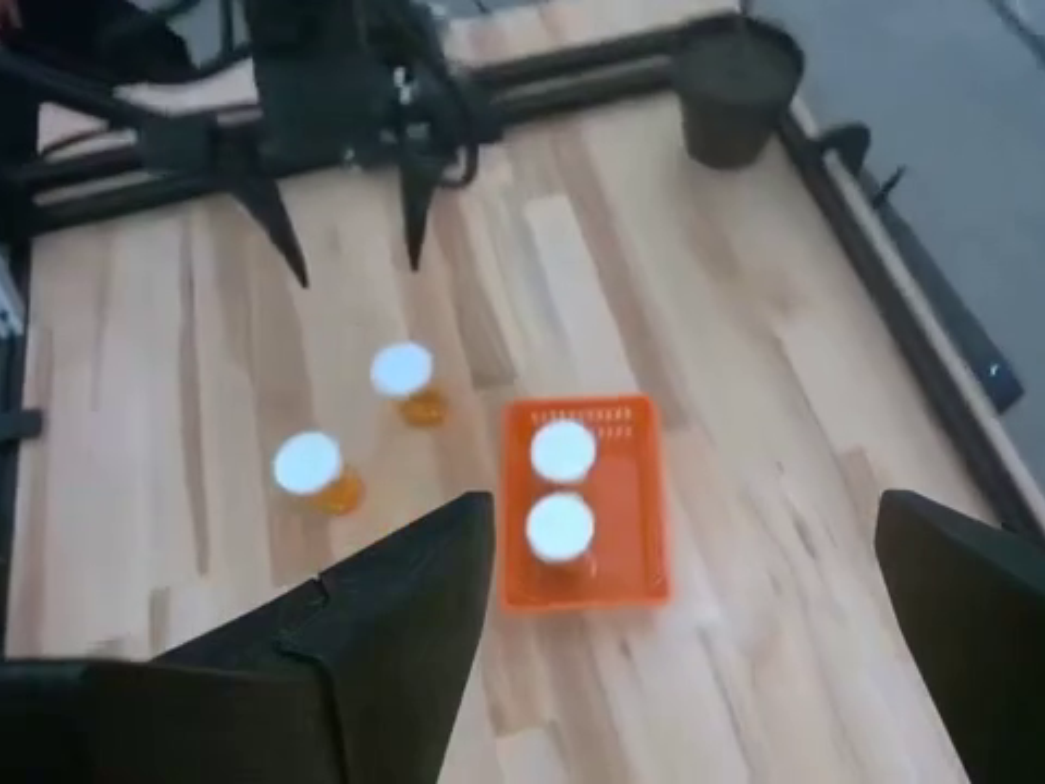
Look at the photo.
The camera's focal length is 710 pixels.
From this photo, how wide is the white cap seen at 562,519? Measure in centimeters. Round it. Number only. 4
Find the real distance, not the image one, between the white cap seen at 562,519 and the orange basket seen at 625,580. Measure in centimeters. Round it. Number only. 8
